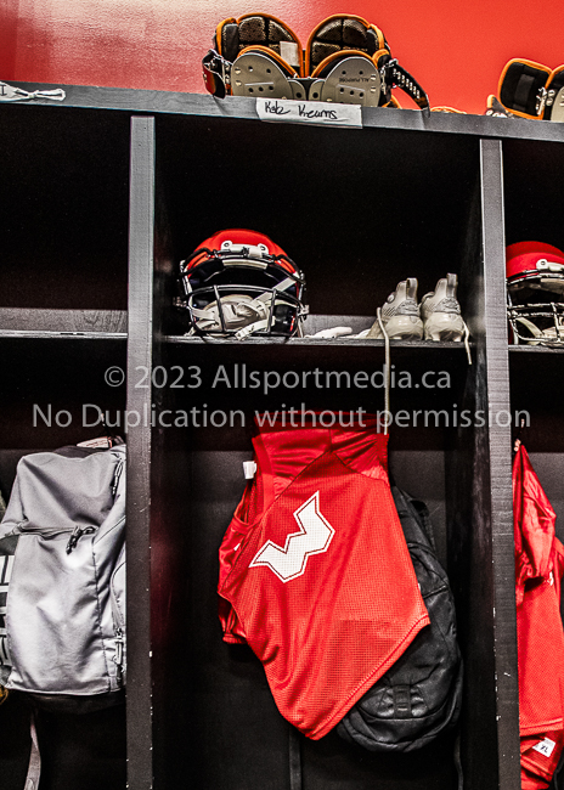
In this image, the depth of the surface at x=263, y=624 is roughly 44.5 inches.
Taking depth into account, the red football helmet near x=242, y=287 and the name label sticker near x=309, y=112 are 12.4 inches apart.
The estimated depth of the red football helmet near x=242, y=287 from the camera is 40.0 inches.
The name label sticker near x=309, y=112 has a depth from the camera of 38.7 inches.
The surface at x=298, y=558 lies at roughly 45.4 inches from the camera.
